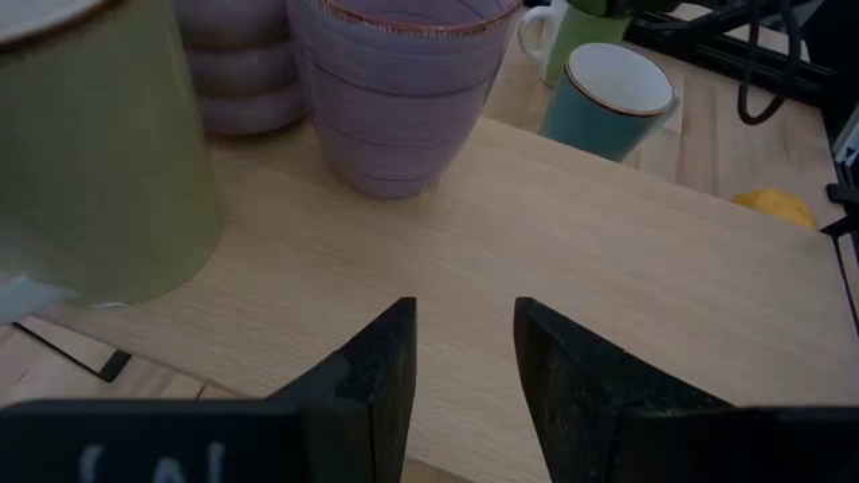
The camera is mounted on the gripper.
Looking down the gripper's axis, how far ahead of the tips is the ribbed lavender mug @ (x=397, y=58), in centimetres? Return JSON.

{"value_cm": 5.8}

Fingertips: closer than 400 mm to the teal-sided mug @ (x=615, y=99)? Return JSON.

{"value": true}

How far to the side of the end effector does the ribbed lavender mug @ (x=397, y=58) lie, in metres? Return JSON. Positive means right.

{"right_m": -0.022}

